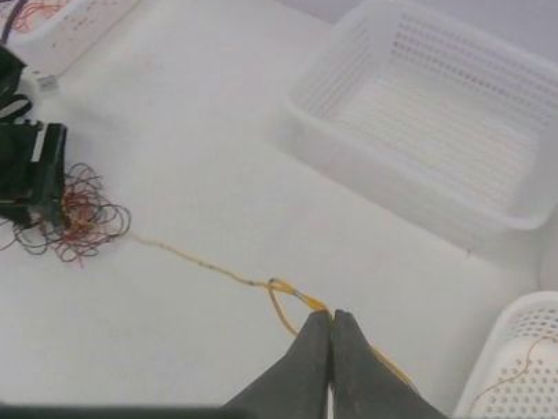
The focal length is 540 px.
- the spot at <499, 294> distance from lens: 61 cm
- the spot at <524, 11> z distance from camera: 68 cm
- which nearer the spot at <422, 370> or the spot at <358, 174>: The spot at <422, 370>
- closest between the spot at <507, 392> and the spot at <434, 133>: The spot at <507, 392>
